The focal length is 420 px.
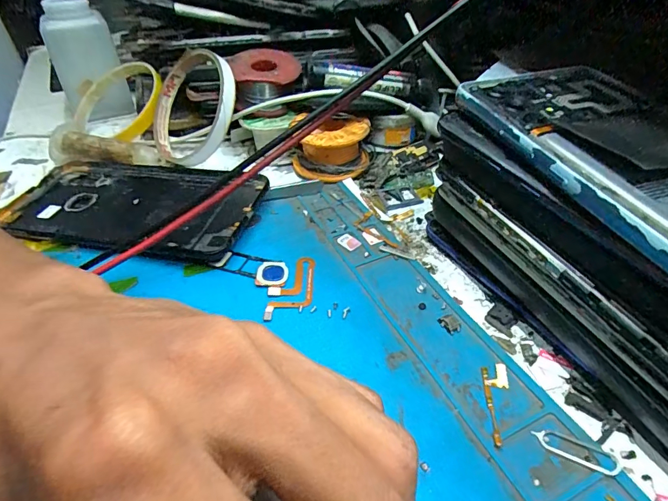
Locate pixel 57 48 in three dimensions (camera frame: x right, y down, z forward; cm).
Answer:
(-25.5, -18.6, 38.7)

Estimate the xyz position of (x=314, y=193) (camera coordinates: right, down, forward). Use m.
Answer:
(-0.012, -0.037, 0.274)

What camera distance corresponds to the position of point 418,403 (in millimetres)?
159

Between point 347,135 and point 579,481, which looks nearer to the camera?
point 579,481

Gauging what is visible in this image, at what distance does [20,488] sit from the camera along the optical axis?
8.3cm

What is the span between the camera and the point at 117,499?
0.199 feet

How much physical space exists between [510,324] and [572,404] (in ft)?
0.132

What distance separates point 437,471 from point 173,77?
1.049 ft

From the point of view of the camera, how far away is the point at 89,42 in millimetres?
384

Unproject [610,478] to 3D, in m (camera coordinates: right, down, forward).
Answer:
(0.088, 0.073, 0.134)

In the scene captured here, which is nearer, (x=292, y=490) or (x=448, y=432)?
(x=292, y=490)

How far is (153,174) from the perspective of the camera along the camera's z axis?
0.947 ft

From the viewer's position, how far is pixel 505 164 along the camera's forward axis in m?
0.163

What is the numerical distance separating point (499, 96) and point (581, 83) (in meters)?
0.043

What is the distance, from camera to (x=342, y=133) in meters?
0.272

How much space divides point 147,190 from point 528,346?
9.61 inches

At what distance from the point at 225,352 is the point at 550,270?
0.126 m

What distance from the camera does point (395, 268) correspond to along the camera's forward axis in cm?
21.7

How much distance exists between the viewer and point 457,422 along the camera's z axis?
15.3 centimetres

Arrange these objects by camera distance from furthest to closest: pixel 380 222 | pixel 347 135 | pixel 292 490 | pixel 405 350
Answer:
1. pixel 347 135
2. pixel 380 222
3. pixel 405 350
4. pixel 292 490

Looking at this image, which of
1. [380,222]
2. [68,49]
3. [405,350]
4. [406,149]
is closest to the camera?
[405,350]

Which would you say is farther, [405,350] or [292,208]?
[292,208]

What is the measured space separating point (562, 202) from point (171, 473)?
0.140 meters
